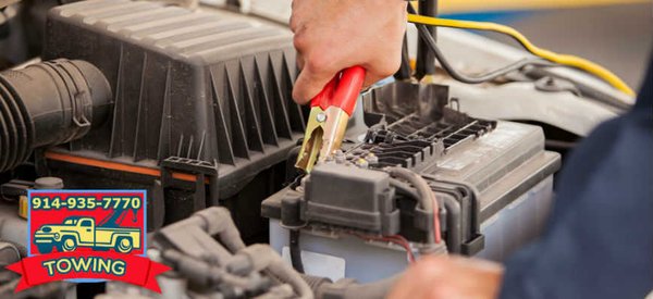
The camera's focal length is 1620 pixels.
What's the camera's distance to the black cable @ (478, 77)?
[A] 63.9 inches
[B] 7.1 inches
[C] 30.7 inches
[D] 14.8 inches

A

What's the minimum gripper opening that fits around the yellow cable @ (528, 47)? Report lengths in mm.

8 millimetres

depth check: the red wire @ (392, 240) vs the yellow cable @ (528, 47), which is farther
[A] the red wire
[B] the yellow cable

B

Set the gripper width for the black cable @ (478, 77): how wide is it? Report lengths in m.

0.007 metres

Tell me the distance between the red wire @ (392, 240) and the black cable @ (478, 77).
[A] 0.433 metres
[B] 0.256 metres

A

